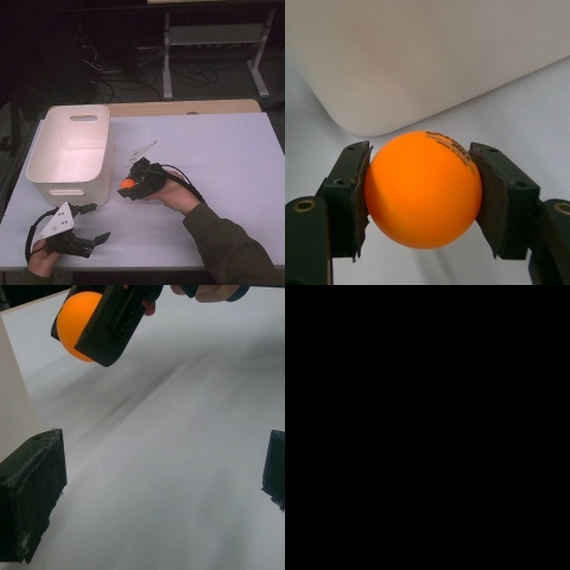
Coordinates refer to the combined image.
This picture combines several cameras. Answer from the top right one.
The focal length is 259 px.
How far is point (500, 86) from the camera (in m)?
0.194
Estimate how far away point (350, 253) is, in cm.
6.5
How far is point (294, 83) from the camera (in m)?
0.223
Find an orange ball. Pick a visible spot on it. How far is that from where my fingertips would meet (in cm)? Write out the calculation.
Where the fingertips would meet: at (414, 157), depth: about 11.2 cm
Orange ball: at (423, 189), depth: about 6.5 cm
Forward = object depth - fingertip depth = 6.5 - 11.2 = -4.7 cm
Right of the fingertips: about -0.1 cm
Down from the fingertips: about 0.5 cm
Total distance = sqrt(forward^2 + right^2 + down^2) = sqrt((-4.7)^2 + (-0.1)^2 + 0.5^2) = 4.7 cm
